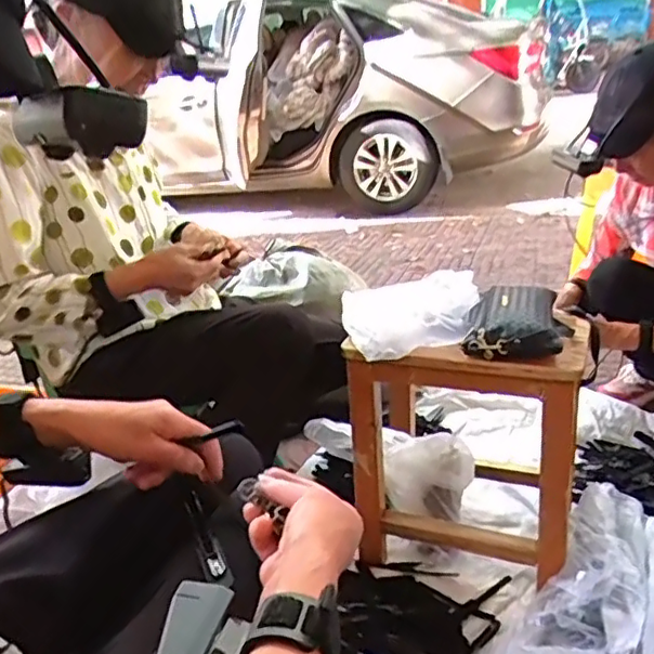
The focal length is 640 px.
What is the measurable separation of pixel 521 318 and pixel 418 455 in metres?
0.279

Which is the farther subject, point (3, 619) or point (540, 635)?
point (540, 635)

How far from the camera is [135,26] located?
0.868m

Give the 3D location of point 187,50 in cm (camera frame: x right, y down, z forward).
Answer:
(-18.9, -37.5, 87.4)

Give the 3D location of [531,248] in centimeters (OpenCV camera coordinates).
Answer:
(75.1, -28.9, 237.3)

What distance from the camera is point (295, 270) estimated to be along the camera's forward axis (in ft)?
4.733

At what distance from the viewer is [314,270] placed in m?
1.418

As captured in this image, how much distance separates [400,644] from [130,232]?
28.70 inches

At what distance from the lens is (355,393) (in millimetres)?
932

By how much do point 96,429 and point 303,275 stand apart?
36.71 inches

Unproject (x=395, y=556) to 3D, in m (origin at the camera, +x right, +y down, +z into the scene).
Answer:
(0.112, 0.372, 1.046)

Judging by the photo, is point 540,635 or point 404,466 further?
point 404,466

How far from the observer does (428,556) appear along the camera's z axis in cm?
102.8

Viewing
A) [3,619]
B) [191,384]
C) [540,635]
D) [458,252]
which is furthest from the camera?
[458,252]

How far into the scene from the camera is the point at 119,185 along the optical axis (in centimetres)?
100.8

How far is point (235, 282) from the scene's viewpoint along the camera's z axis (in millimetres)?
1502

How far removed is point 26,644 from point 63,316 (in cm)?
51.9

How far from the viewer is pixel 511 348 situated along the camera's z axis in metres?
0.797

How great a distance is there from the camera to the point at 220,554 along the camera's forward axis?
48.5 centimetres

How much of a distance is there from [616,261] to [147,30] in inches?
36.34

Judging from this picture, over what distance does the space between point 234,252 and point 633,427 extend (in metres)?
0.833

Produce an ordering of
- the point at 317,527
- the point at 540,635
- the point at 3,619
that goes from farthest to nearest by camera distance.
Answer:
the point at 540,635, the point at 3,619, the point at 317,527

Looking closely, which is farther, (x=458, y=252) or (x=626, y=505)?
(x=458, y=252)
